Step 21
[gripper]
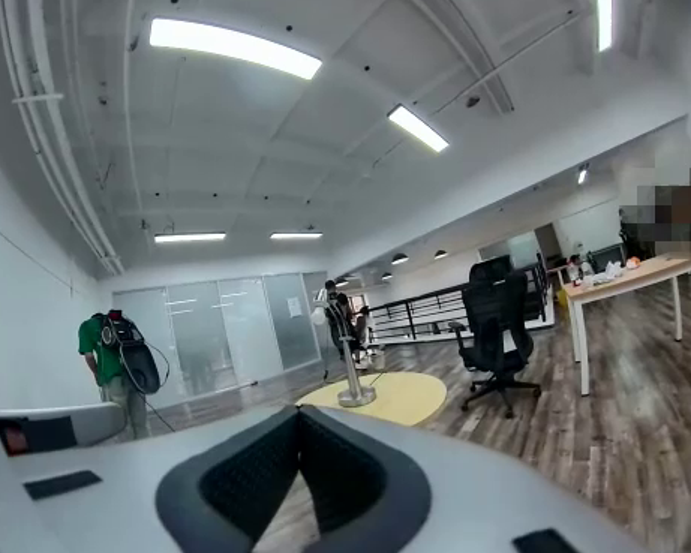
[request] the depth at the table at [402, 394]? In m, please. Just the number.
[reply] 0.79
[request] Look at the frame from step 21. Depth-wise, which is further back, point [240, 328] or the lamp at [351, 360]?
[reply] point [240, 328]
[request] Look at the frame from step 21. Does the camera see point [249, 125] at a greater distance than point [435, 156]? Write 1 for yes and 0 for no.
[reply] 0
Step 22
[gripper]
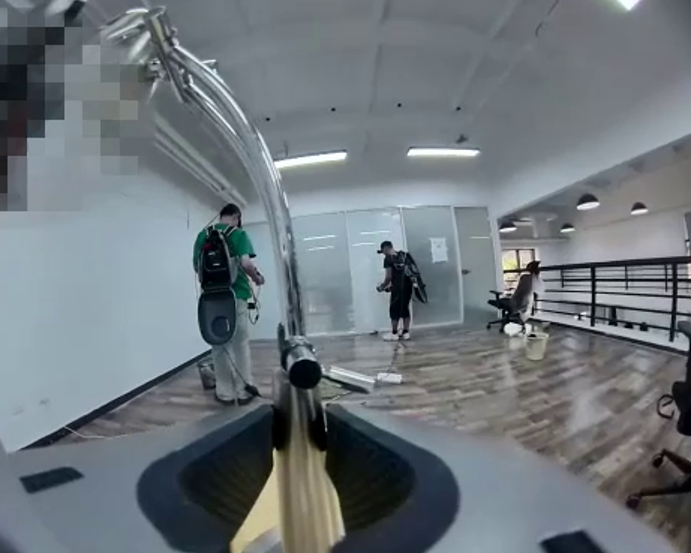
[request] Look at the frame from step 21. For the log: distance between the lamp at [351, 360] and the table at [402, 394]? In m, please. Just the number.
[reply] 0.23
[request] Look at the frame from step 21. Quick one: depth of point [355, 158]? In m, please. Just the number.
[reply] 4.12
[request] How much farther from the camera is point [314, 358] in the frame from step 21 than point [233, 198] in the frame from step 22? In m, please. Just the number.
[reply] 1.58
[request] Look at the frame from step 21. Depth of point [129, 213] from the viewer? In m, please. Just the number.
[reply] 2.75
